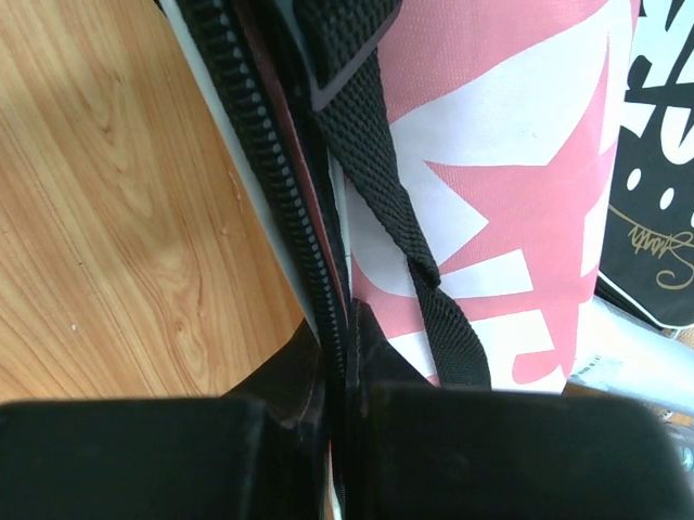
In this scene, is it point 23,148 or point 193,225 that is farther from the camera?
point 193,225

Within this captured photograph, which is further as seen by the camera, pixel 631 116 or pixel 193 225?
pixel 631 116

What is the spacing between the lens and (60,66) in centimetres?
14.7

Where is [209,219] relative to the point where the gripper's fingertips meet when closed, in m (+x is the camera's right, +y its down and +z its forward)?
(-0.049, -0.034, 0.044)

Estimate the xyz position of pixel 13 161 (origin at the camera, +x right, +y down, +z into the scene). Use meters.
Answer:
(-0.110, -0.032, 0.150)

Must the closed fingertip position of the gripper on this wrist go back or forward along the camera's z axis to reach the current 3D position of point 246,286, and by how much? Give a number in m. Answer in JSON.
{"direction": "forward", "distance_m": 0.066}

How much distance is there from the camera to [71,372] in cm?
18.7

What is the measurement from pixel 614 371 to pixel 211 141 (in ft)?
0.977

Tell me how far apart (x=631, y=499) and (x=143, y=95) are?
0.580 ft

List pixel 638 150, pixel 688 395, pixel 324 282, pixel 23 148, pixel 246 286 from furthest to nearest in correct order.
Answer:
pixel 688 395
pixel 638 150
pixel 246 286
pixel 23 148
pixel 324 282

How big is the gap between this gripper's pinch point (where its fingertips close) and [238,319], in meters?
0.083

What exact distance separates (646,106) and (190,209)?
302 millimetres

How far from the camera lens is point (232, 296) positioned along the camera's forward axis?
21.4cm

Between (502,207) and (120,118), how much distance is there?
133 millimetres

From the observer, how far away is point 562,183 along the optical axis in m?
0.139

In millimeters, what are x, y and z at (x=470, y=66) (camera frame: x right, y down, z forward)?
(30, -48, 115)

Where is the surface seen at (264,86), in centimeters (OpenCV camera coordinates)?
(-1.2, -2.4, 6.4)

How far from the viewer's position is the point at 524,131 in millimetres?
127

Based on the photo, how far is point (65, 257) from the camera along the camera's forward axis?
16.9cm

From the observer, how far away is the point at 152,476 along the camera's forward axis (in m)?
0.030

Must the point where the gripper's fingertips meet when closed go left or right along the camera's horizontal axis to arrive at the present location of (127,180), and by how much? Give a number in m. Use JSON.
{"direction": "left", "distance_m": 0.073}

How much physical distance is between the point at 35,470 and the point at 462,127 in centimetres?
11.7

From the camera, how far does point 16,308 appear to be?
167 millimetres

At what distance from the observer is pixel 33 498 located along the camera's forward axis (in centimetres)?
2.9

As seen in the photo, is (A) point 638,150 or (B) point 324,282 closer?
(B) point 324,282

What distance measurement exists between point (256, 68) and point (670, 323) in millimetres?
509

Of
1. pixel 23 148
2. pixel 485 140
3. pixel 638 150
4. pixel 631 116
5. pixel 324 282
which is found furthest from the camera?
pixel 638 150
